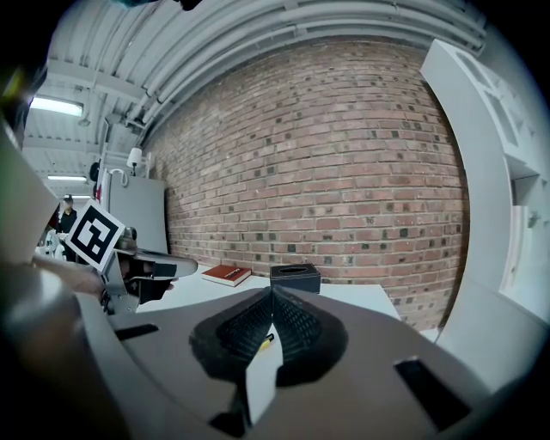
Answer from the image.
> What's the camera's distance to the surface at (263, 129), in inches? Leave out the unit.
26
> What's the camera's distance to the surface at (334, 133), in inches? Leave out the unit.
20
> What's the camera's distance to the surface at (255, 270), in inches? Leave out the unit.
28
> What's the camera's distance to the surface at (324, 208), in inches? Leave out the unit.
22
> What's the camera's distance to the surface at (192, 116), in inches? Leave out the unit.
36
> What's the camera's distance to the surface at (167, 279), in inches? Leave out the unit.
6
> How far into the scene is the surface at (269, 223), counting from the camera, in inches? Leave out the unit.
26
